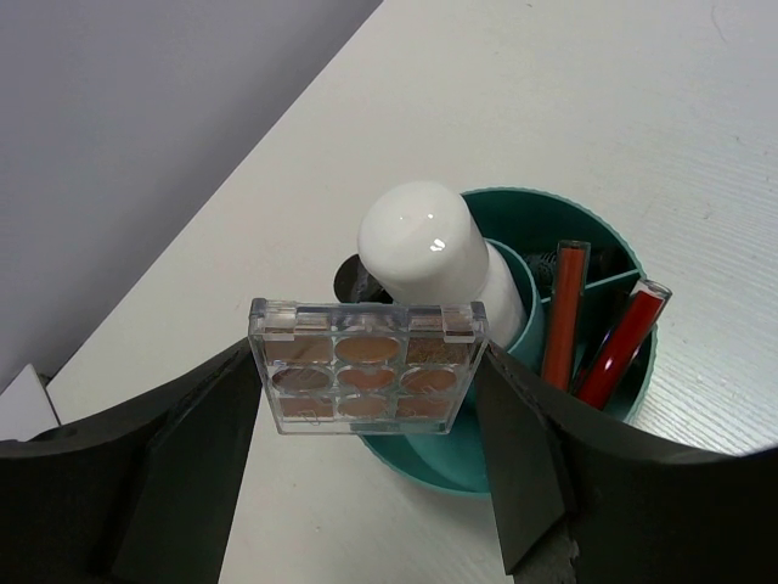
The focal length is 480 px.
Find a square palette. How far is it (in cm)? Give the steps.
Pixel: (367, 365)
Edges: (257, 366), (476, 369)
Span in pixels = √((476 − 257)² + (369 − 366)²) = 219 px
Actual span ≈ 6.5 cm
Distance from the camera = focal length × actual span ÷ span in pixels = 480 × 6.5 ÷ 219 = 14.2 cm
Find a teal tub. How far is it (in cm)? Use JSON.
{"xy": [523, 213], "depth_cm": 25.0}
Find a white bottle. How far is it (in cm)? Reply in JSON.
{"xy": [426, 250], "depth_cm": 13.4}
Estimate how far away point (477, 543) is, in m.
0.266
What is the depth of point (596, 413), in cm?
9.2
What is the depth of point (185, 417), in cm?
9.3
